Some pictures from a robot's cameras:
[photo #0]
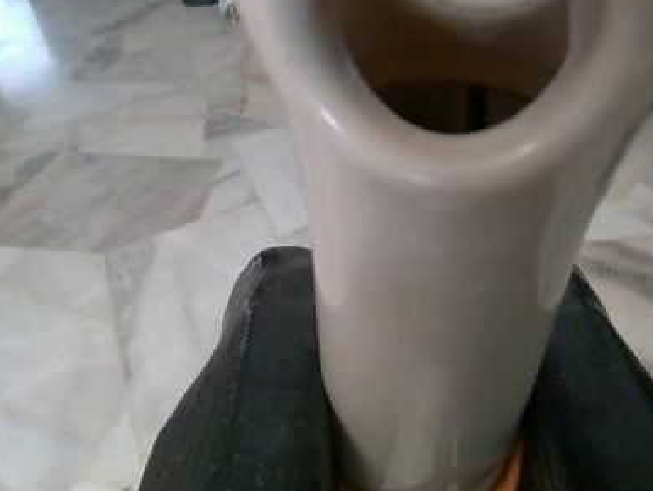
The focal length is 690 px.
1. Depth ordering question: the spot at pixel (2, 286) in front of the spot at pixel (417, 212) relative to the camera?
no
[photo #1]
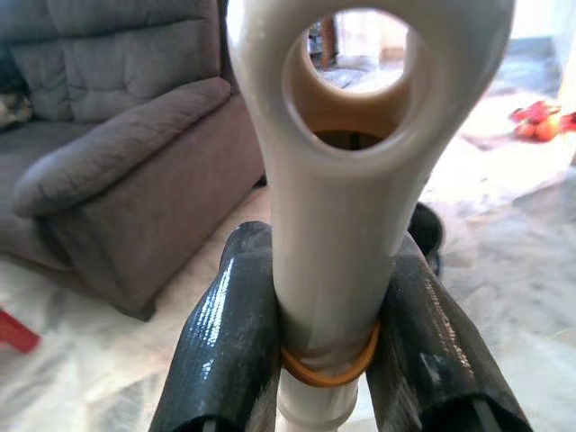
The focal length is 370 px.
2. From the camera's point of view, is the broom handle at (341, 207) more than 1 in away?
yes
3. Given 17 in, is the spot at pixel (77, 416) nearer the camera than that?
no
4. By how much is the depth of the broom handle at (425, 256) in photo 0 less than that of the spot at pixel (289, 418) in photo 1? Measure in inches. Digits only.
1.3
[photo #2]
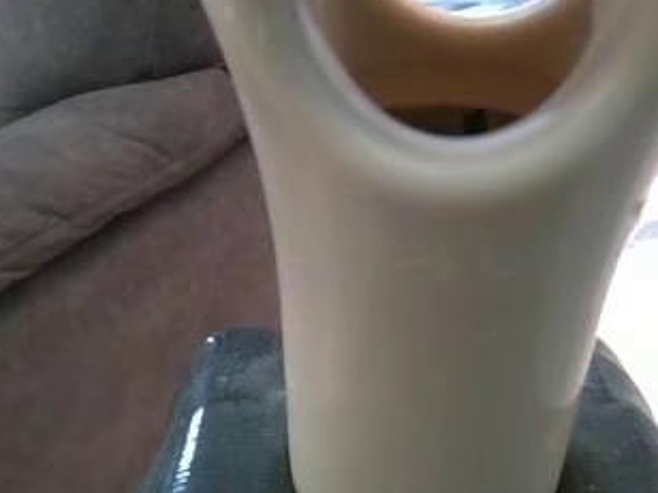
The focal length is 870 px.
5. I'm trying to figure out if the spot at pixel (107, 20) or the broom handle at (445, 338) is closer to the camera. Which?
broom handle at (445, 338)
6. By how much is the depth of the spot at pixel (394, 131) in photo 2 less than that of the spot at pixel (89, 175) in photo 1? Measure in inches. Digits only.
30.2
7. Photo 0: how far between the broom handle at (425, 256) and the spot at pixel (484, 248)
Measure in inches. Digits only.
0.2
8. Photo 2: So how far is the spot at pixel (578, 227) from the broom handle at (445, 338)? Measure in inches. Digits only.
0.6
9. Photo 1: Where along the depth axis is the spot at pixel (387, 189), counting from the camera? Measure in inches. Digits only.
2.5
